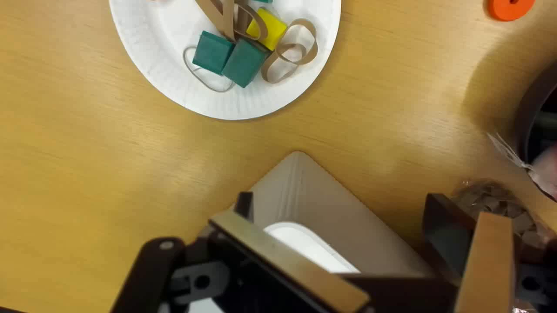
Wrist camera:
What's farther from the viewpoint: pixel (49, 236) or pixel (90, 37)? pixel (49, 236)
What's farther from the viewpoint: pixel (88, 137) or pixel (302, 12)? pixel (88, 137)
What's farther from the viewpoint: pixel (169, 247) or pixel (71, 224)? pixel (71, 224)
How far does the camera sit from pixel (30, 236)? ~19.5 in
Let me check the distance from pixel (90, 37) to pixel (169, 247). ~13.5 in
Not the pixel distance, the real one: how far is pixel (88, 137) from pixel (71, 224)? ~6.2 in
